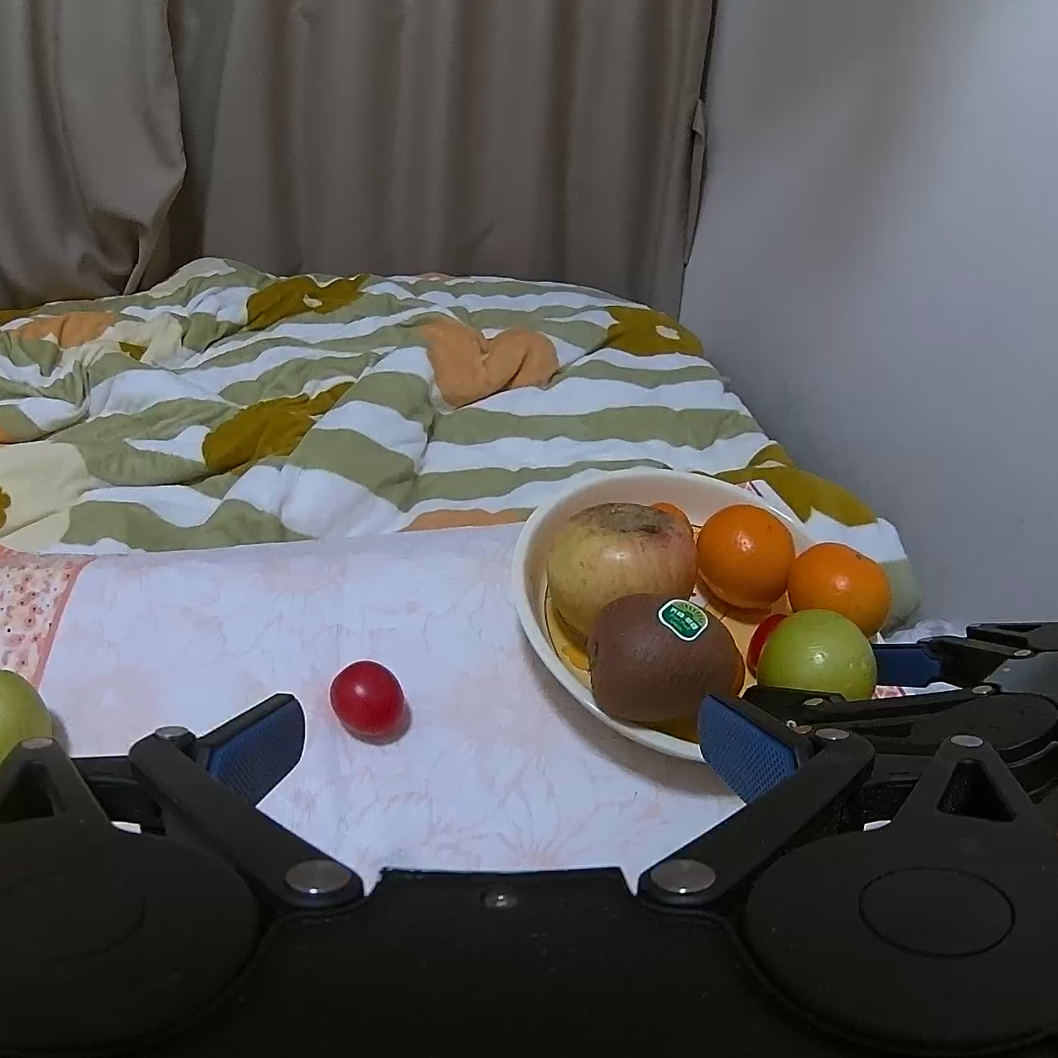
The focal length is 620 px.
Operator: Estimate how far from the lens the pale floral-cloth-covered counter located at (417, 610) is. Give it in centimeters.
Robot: About 31.6 cm.
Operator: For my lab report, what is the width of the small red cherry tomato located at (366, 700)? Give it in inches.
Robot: Probably around 1.4 in.
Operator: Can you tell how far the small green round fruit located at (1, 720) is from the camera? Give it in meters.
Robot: Close to 0.193 m.
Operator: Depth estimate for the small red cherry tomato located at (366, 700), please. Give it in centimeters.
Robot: 25.1 cm.
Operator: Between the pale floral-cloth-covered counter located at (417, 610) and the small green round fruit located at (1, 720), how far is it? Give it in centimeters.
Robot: Somewhere around 21.4 cm.
